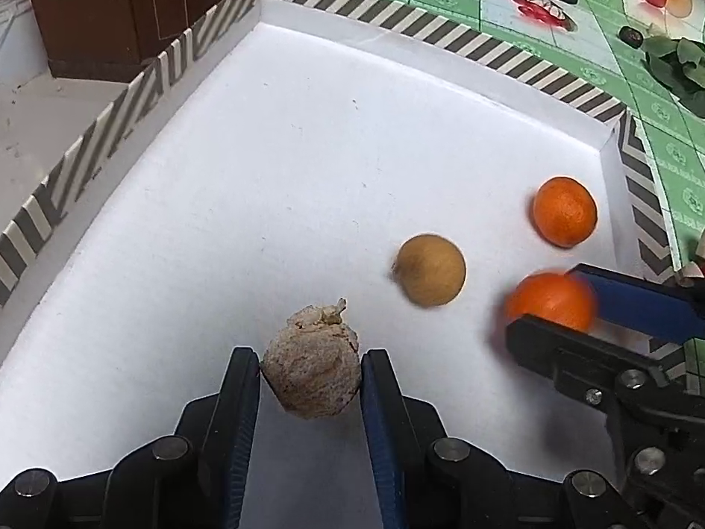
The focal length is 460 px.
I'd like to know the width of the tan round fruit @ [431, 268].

~0.9 inches

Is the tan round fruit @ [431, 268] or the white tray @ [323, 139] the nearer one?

The tan round fruit

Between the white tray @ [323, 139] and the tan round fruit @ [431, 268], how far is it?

~3.3 inches

